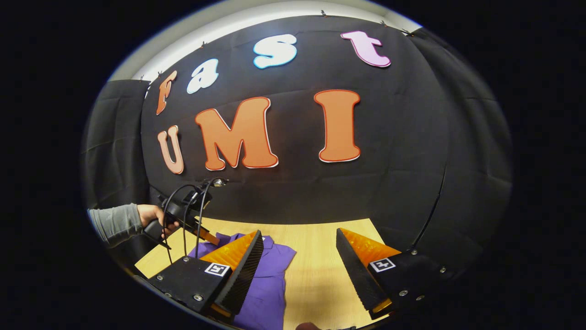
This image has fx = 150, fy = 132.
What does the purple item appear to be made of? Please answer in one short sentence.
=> The purple item appears to be made of fabric.
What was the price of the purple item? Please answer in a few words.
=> The photo cannot show this.
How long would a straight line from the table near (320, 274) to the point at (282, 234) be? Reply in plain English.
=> Somewhere around 31.7 cm.
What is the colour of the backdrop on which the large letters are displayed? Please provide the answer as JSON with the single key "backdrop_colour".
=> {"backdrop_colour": "black"}
